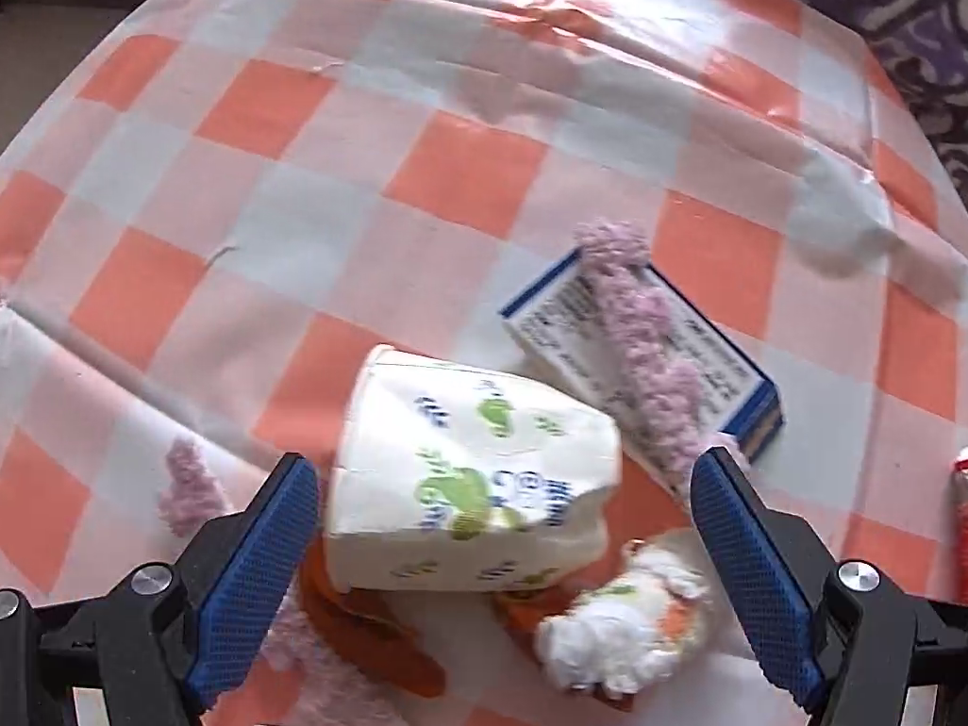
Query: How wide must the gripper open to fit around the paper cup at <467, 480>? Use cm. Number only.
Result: 7.7
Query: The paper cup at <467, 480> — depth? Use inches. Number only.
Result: 6.1
